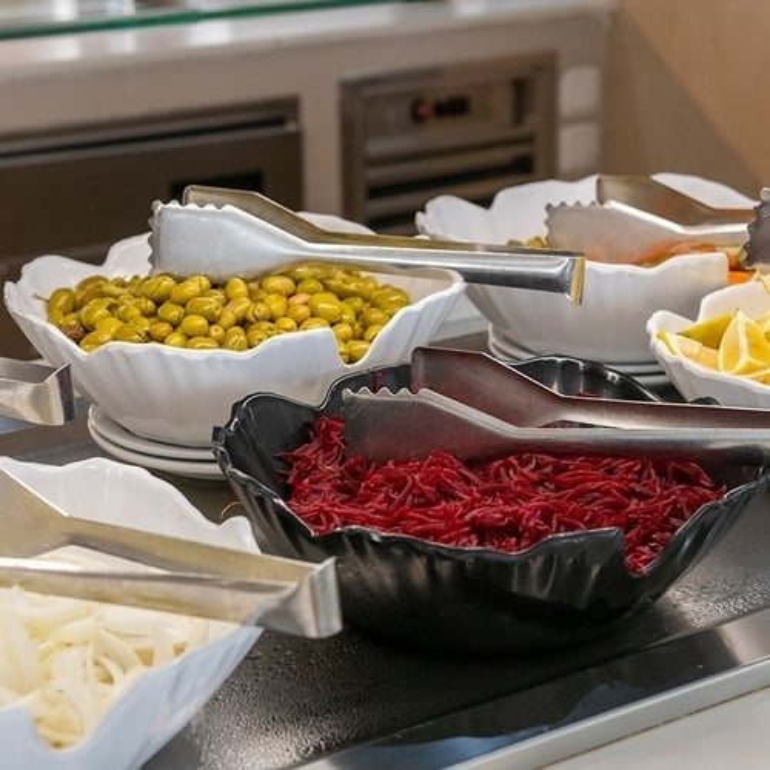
- What depth would a depth sensor at the camera report for point (450,585)?
- 1.13m
- Report the depth value at point (479,424).
- 1.22m
- How far away from the viewer does the white plate under bowl @ (524,353) sit?
- 1.49m
- Tell me which of the white ceramic bowl @ (604,282) and point (97,536) sits nearer to the lens.
- point (97,536)
- the depth at the metal tongs @ (291,237)?
- 1.41m
